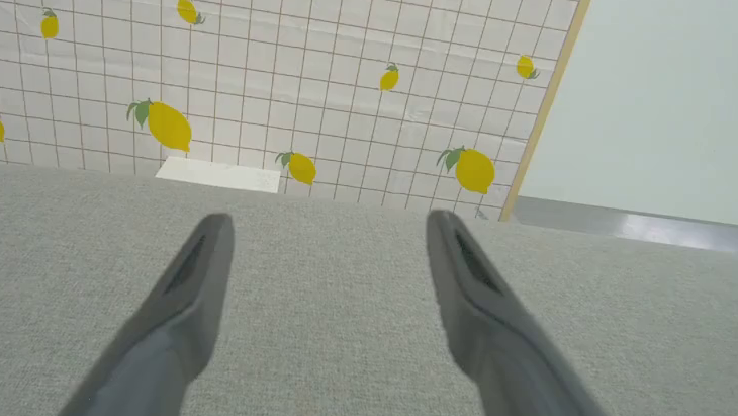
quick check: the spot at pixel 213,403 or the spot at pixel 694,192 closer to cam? spot at pixel 213,403
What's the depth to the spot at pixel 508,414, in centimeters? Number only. 8.0
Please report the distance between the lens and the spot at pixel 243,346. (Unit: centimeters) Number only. 26.8
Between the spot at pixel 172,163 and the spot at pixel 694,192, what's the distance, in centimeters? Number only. 122.9
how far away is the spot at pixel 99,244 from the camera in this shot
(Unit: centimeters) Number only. 32.1
